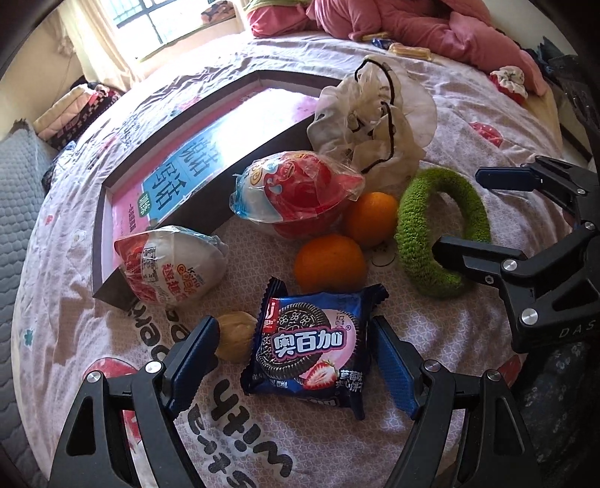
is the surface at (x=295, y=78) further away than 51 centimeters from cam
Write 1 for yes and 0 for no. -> 0
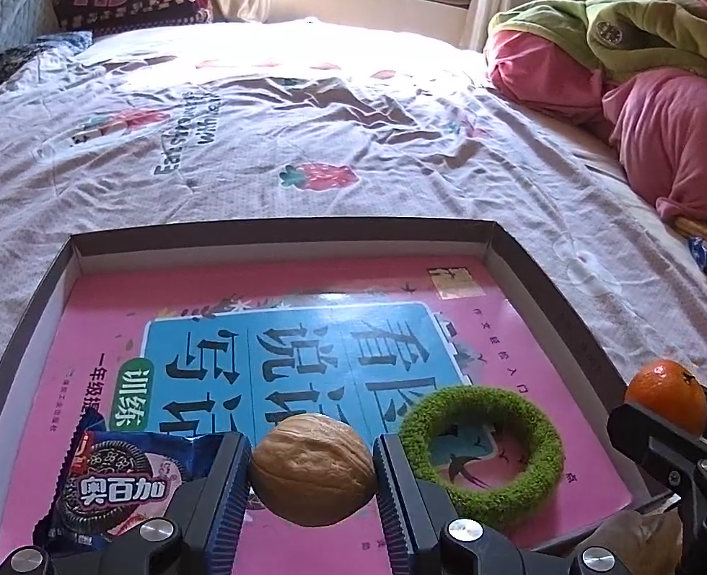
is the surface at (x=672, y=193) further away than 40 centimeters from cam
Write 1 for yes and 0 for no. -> 1
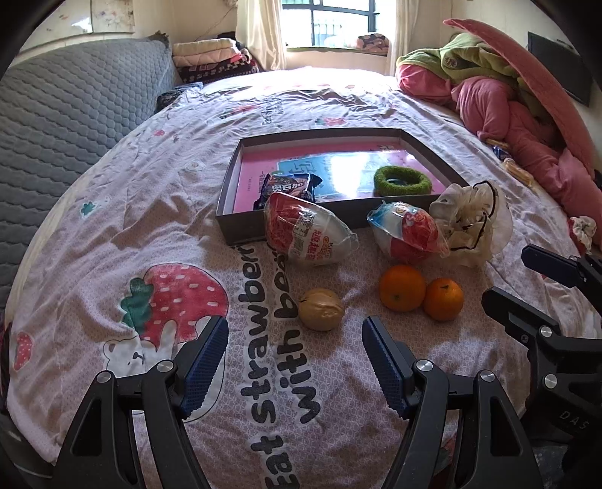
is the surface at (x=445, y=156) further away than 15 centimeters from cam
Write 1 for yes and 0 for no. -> 1
